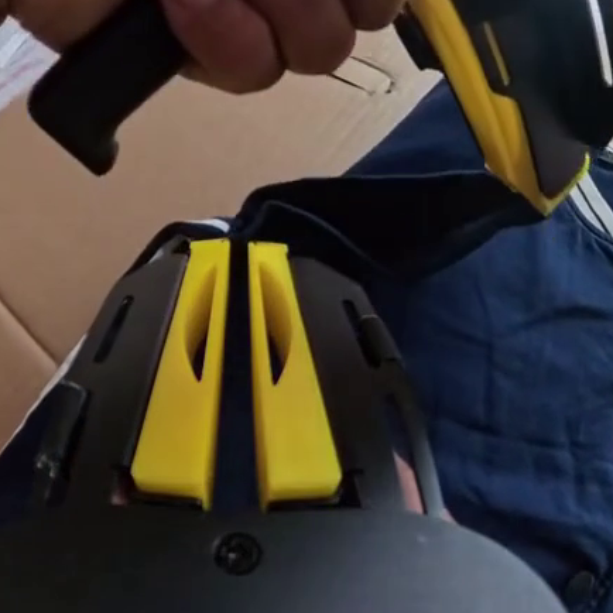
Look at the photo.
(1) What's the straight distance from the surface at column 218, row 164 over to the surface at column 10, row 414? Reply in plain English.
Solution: It comes to 33.9 centimetres.
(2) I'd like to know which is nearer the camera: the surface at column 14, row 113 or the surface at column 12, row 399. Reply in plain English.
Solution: Pretty sure it's the surface at column 12, row 399.
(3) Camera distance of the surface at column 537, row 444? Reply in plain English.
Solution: Its depth is about 31.0 centimetres.
